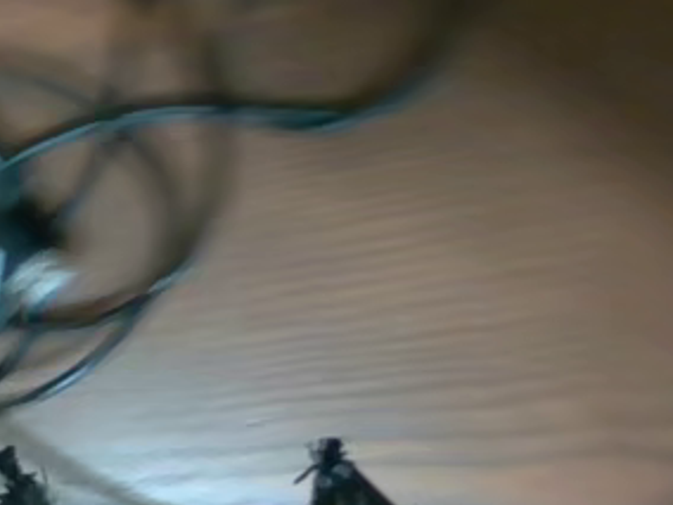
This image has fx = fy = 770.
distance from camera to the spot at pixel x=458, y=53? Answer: around 28 cm
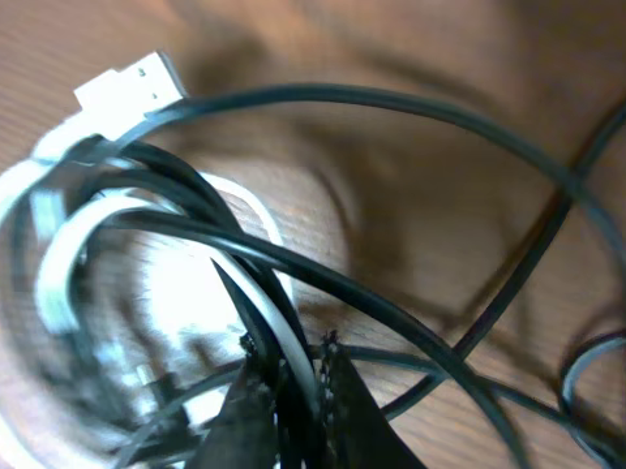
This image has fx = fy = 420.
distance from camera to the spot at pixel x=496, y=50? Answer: around 13 cm
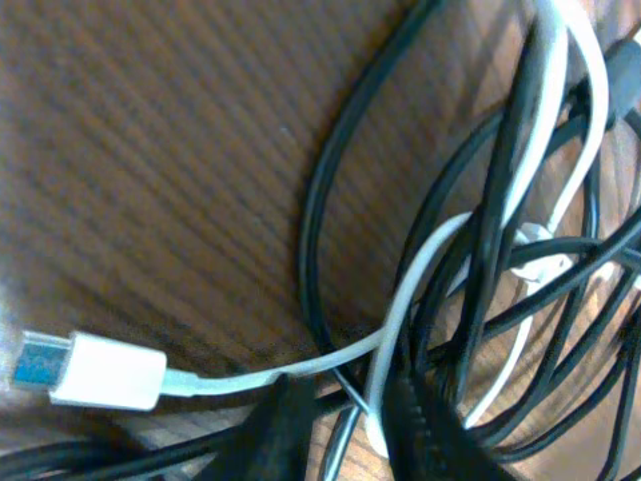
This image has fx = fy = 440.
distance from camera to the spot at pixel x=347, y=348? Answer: around 10 cm
